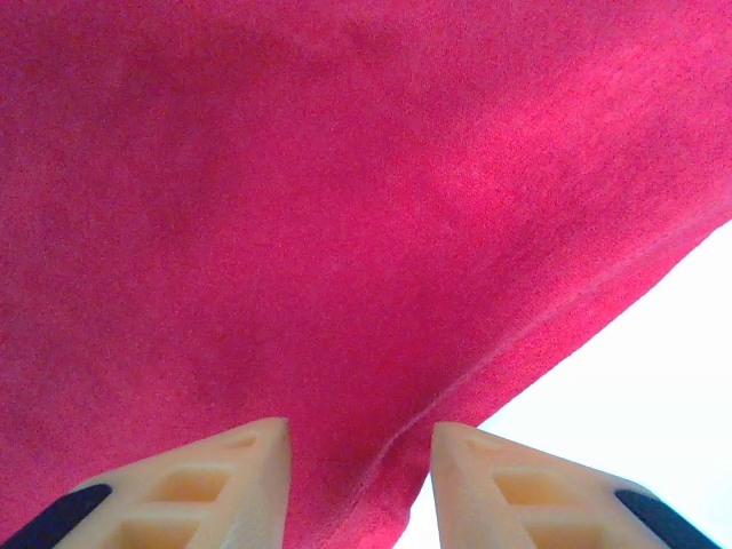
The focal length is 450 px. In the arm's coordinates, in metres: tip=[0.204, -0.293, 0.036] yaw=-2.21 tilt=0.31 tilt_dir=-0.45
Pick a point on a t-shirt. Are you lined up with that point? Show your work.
T-shirt: pixel (343, 206)
Where the gripper would land: (367, 400)
Gap right in the image ≈ -0.006 m
Gap up in the image ≈ 0.048 m
Image right, in the arm's axes = (cos(yaw), sin(yaw)) = (cos(-2.21), sin(-2.21)) = (-0.597, -0.803)
Image up, in the arm's axes = (-sin(yaw), cos(yaw)) = (0.803, -0.597)
Move = gap right × image right + gap up × image up = -0.006 × (-0.597, -0.803) + 0.048 × (0.803, -0.597) = (0.042, -0.024) m
Goal = tip + move = (0.204, -0.293) + (0.042, -0.024) = (0.246, -0.317) m
Distance to move = √(0.042² + (-0.024)²) = 0.048 m
Lined up (within 0.02 m)? 0.048 ≥ 0.02, so no
